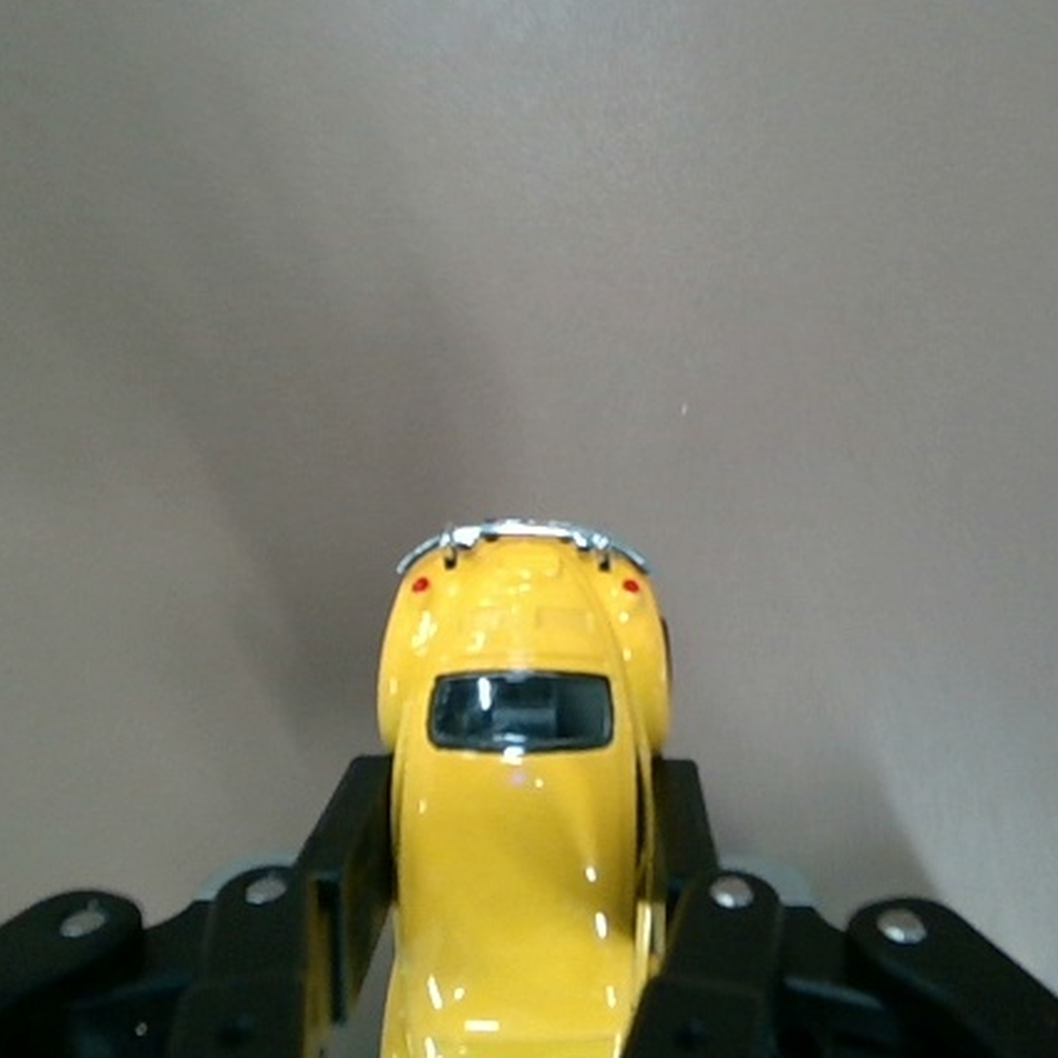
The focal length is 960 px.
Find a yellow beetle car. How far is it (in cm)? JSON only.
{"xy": [522, 684], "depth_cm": 14.7}
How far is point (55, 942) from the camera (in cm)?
10.4
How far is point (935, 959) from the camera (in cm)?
10.2
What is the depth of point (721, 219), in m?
0.239
